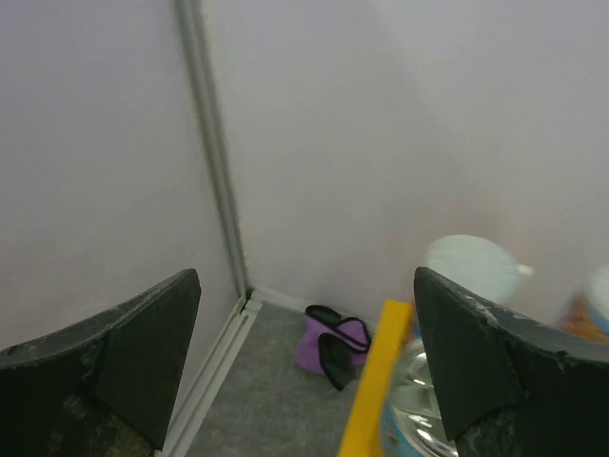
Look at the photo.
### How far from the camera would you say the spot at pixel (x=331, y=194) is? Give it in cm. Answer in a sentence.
The estimated depth of the spot at pixel (x=331, y=194) from the camera is 61.6 centimeters.

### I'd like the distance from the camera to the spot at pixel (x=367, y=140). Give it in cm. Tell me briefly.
The depth of the spot at pixel (x=367, y=140) is 52.9 centimeters.

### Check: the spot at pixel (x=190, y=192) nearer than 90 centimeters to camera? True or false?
True

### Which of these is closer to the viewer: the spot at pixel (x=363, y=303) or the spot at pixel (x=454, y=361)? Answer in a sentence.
Between the spot at pixel (x=454, y=361) and the spot at pixel (x=363, y=303), the nearer to the camera turns out to be the spot at pixel (x=454, y=361).

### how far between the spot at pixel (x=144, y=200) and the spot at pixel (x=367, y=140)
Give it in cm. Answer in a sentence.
The spot at pixel (x=367, y=140) lies at a distance from the spot at pixel (x=144, y=200) of about 32.2 centimeters.

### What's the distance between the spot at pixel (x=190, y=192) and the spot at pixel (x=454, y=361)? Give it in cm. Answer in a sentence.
The spot at pixel (x=190, y=192) and the spot at pixel (x=454, y=361) sit about 56.3 centimeters from each other.

